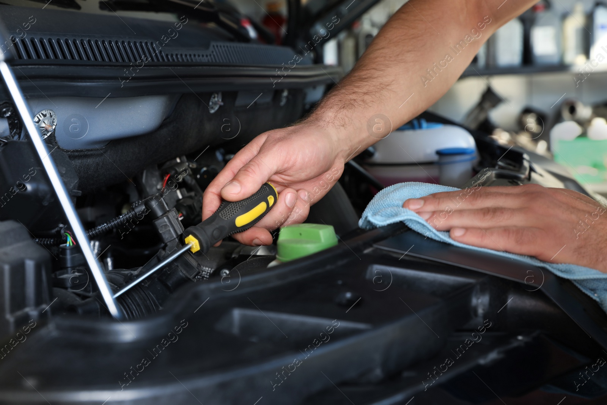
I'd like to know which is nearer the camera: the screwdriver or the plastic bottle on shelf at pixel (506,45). screwdriver
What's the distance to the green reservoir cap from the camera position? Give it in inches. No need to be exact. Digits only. 28
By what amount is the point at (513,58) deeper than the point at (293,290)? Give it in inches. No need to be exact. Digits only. 75
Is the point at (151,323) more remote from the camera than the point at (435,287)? no
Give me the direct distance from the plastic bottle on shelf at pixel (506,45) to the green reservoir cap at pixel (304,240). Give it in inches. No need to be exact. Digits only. 80
